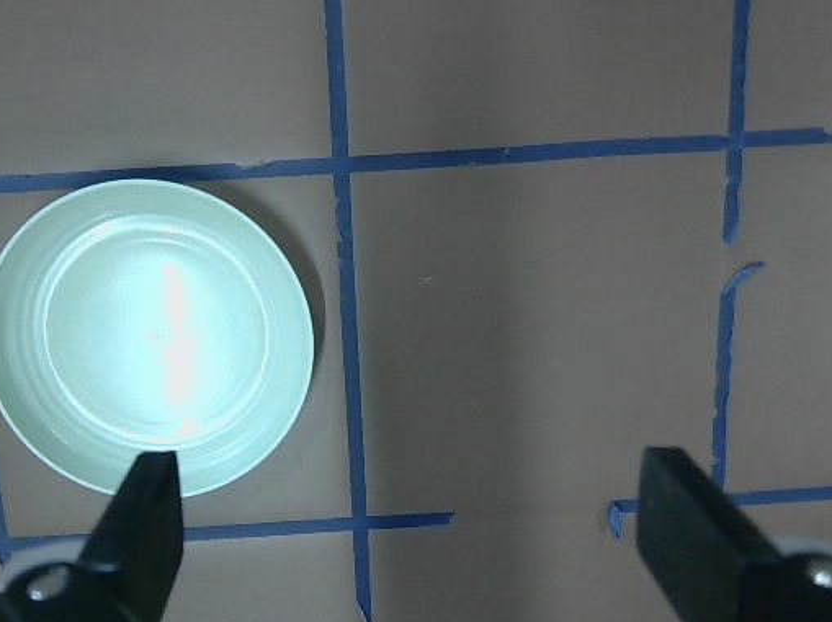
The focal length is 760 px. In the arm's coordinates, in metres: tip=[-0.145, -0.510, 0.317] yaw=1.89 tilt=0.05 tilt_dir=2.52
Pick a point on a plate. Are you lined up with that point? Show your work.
Plate: at (146, 319)
Spot straight below the gripper: (365, 256)
Gap right in the picture ≈ -0.136 m
Gap up in the picture ≈ -0.036 m
Picture right, in the arm's axes = (cos(yaw), sin(yaw)) = (cos(1.89), sin(1.89)) = (-0.314, 0.949)
Picture up, in the arm's axes = (-sin(yaw), cos(yaw)) = (-0.949, -0.314)
Move = gap right × picture right + gap up × picture up = -0.136 × (-0.314, 0.949) + (-0.036) × (-0.949, -0.314) = (0.077, -0.118) m
Goal = tip + move = (-0.145, -0.510) + (0.077, -0.118) = (-0.068, -0.628) m
Length of the move = √(0.077² + (-0.118)²) = 0.141 m
Lined up (within 0.02 m)? 0.141 ≥ 0.02, so no
